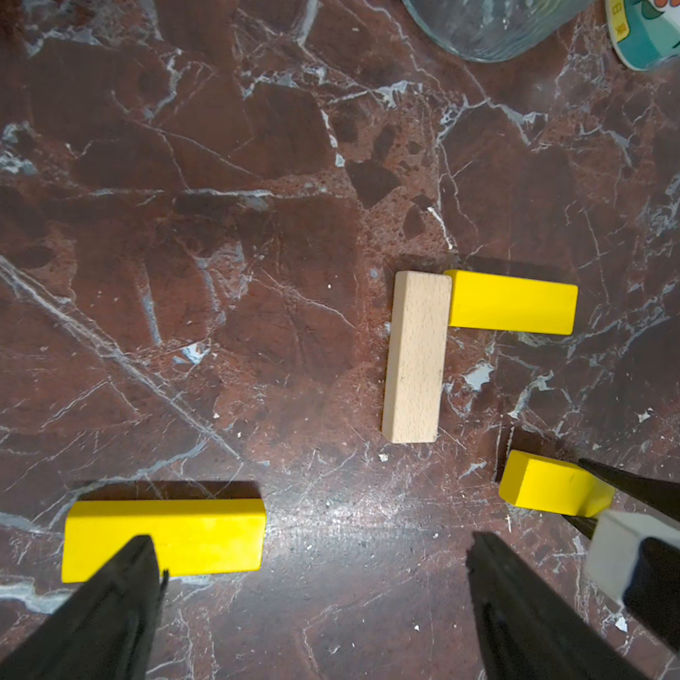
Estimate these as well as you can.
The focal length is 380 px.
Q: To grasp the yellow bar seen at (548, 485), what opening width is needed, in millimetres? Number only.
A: 32
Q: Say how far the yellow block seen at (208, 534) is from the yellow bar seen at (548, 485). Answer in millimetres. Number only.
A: 204
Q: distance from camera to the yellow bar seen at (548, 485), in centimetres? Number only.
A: 23.7
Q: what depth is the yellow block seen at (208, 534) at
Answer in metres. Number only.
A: 0.186
